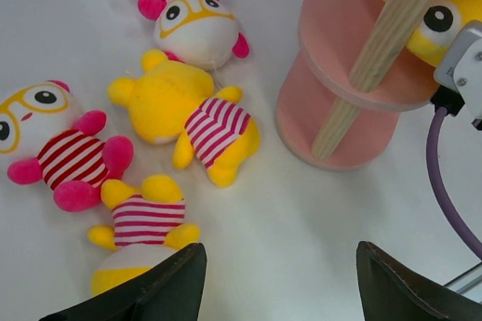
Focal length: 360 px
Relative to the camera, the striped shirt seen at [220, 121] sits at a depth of 44.5 centimeters.
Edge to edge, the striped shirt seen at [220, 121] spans 7.7 centimeters.
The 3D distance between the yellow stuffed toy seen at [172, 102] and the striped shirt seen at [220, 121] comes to 6.4 centimeters.
